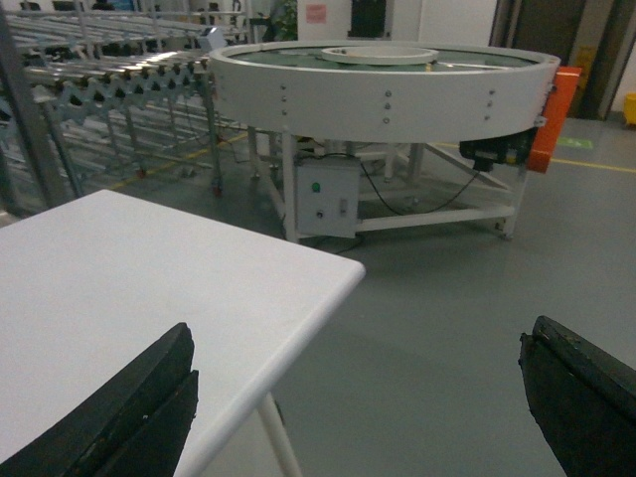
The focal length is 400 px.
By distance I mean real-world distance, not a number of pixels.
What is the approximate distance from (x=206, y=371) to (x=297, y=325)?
0.337ft

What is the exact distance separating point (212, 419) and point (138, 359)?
0.922ft

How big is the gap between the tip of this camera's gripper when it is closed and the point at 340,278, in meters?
0.402

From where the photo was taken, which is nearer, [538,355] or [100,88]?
[538,355]

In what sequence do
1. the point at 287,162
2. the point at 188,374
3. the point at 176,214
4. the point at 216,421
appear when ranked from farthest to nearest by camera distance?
the point at 287,162 > the point at 176,214 > the point at 216,421 > the point at 188,374

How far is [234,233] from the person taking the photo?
0.607 m

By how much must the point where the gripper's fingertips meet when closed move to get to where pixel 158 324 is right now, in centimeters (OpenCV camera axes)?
(-19.1, 6.0, 33.3)

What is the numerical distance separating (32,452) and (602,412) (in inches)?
3.91

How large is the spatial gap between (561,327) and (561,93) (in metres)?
1.934

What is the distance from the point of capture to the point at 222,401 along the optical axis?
0.345 meters

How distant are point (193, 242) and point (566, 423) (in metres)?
0.557

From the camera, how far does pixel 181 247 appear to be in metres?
0.573

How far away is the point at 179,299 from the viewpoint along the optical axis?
469 millimetres

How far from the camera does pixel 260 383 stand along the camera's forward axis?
0.367 meters

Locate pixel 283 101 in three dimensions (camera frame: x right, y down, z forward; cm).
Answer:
(-15.6, -52.8, 144.5)

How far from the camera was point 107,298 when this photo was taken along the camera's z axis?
474mm

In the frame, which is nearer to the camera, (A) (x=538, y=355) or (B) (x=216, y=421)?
(A) (x=538, y=355)

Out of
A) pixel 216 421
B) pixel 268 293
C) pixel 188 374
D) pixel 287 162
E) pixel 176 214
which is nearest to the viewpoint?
pixel 188 374

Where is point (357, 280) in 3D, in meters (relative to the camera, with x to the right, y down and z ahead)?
(0.039, 0.043, 0.526)

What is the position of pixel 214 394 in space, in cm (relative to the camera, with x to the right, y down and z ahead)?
(-10.0, 12.9, 35.4)

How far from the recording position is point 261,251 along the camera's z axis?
55.9 centimetres

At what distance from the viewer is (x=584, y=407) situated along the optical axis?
7.8 cm

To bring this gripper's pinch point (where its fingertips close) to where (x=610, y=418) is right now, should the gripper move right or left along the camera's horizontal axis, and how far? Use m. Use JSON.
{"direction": "right", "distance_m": 0.043}

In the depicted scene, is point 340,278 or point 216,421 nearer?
point 216,421

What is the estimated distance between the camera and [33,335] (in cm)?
41.8

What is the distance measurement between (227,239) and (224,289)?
12.2 cm

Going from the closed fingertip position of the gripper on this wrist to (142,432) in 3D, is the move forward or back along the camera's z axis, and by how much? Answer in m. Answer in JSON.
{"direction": "back", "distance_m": 0.023}
